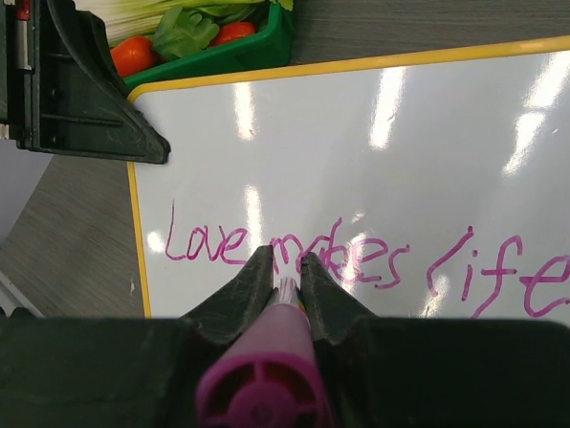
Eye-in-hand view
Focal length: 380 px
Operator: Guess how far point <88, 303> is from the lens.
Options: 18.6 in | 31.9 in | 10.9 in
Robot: 18.6 in
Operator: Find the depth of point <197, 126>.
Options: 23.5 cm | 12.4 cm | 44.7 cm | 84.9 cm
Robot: 23.5 cm
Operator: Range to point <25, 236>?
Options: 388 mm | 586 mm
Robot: 586 mm
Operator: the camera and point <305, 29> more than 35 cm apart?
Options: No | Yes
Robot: Yes
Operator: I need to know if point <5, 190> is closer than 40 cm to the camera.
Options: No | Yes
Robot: No
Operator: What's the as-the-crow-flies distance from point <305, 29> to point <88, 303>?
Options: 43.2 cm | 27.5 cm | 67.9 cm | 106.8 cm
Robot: 43.2 cm
